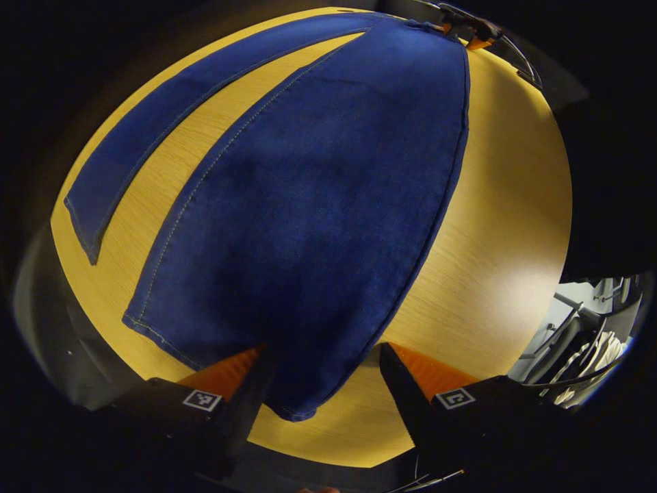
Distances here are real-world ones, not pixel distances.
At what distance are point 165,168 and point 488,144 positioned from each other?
0.31 metres

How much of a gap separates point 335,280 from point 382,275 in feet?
0.10

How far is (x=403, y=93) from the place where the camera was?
0.526ft

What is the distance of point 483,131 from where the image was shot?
157 mm

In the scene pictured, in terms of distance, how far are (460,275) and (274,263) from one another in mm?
132

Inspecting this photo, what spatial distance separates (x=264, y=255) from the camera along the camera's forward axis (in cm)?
13.7

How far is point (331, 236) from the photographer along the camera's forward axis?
5.46 inches

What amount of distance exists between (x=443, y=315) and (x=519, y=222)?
0.13 meters

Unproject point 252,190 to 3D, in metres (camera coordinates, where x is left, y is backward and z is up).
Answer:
(0.052, -0.140, 0.043)

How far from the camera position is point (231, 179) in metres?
0.14

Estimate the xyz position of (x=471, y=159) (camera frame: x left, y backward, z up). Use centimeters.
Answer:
(-12.6, -15.2, 8.8)

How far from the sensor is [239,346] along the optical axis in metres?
0.13

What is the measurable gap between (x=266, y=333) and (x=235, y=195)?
0.353 ft

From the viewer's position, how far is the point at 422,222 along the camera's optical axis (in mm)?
141

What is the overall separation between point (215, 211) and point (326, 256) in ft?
0.28

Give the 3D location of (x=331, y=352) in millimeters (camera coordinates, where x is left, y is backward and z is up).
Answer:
(-2, -130, -78)

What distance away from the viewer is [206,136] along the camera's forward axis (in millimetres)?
150

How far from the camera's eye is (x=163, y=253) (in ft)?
0.44
